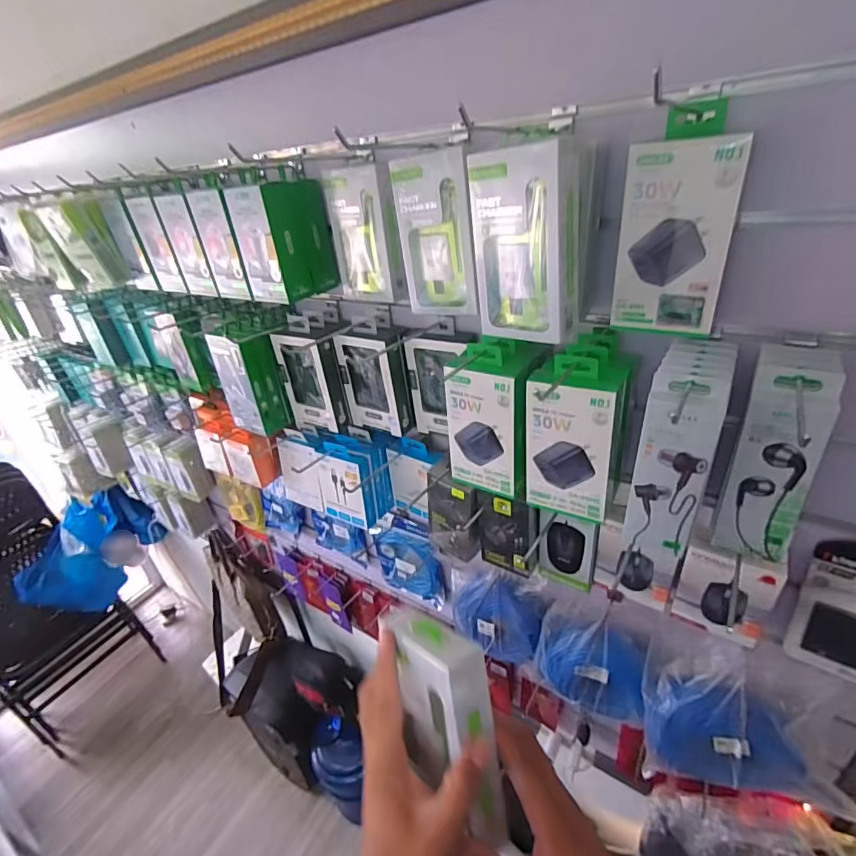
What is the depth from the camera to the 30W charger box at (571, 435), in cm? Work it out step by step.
Edges: (587, 347), (560, 513)
Real size across the view: about 18.5 cm
Size in pixels = sqrt((587 - 560)^2 + (513 - 347)^2) = 168 px
Focal length: about 460 px
Distance from the camera = focal length * real size / size in pixels = 460 * 18.5 / 168 = 50.7 cm
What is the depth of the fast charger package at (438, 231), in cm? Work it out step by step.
Edges: (427, 151), (440, 315)
Real size across the view: about 18.0 cm
Size in pixels = sqrt((440 - 427)^2 + (315 - 151)^2) = 165 px
Distance from the camera = focal length * real size / size in pixels = 460 * 18.0 / 165 = 50.2 cm
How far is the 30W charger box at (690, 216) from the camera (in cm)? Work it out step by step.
Edges: (696, 100), (667, 333)
Real size across the view: about 21.2 cm
Size in pixels = sqrt((696 - 667)^2 + (333 - 100)^2) = 235 px
Distance from the camera = focal length * real size / size in pixels = 460 * 21.2 / 235 = 41.5 cm
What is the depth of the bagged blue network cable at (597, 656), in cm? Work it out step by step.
Edges: (590, 601), (590, 715)
Real size across the view: about 18.6 cm
Size in pixels = 715 - 601 = 114 px
Distance from the camera = focal length * real size / size in pixels = 460 * 18.6 / 114 = 75.1 cm
